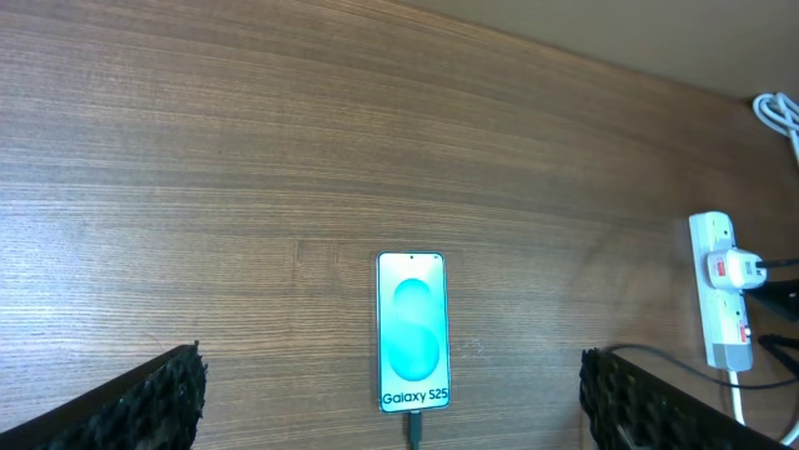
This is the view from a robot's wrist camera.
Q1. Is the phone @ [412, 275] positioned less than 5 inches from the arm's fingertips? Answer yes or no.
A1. no

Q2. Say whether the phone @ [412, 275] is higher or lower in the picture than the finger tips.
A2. higher

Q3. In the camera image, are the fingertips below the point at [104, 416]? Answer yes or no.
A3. no

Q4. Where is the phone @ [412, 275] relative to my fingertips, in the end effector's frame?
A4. right: 0.5 inches, down: 5.7 inches and forward: 10.3 inches

